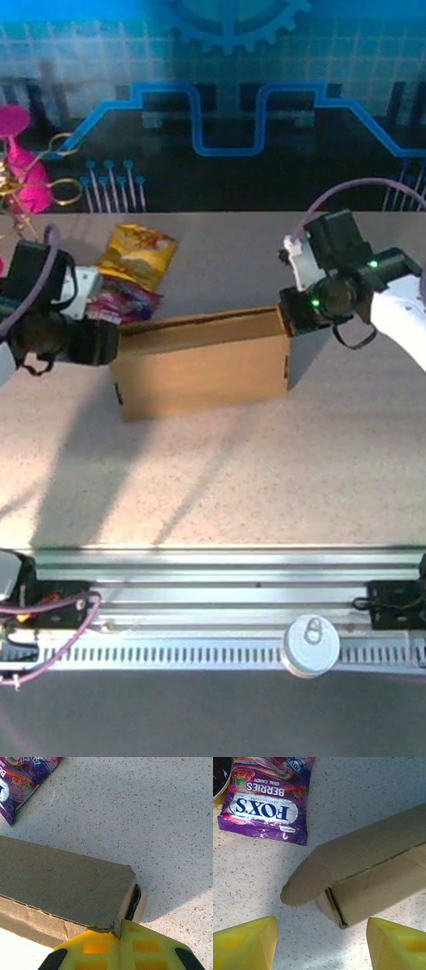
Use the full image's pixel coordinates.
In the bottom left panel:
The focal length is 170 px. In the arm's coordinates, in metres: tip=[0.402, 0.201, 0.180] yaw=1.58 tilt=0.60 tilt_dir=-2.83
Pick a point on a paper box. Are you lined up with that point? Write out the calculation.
Paper box: at (55, 877)
Spot straight below the gripper: (142, 901)
Error right in the image ≈ -0.037 m
Error up in the image ≈ 0.029 m
Image right, in the arm's axes = (cos(yaw), sin(yaw)) = (cos(1.58), sin(1.58)) = (-0.009, 1.000)
Image up, in the arm's axes = (-sin(yaw), cos(yaw)) = (-1.000, -0.009)
Move = error right × image right + error up × image up = -0.037 × (-0.009, 1.000) + 0.029 × (-1.000, -0.009) = (-0.029, -0.037) m
New position = tip + move = (0.402, 0.201) + (-0.029, -0.037) = (0.373, 0.164) m
Distance to move = √((-0.029)² + (-0.037)²) = 0.047 m
Lined up (within 0.02 m)? 0.047 ≥ 0.02, so no
